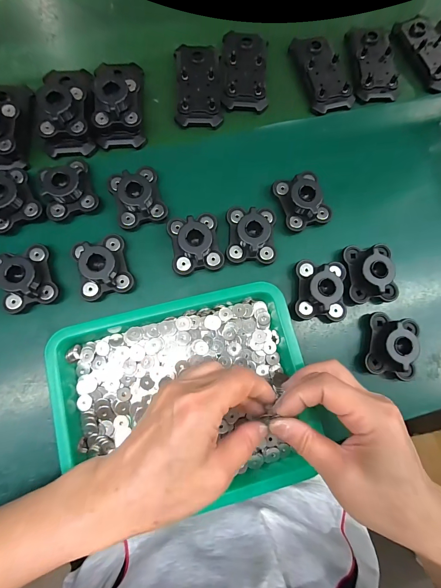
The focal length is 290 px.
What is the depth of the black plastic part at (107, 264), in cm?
27.4
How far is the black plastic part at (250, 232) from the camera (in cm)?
28.5
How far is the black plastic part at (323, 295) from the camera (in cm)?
27.8
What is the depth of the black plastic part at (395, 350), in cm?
27.3
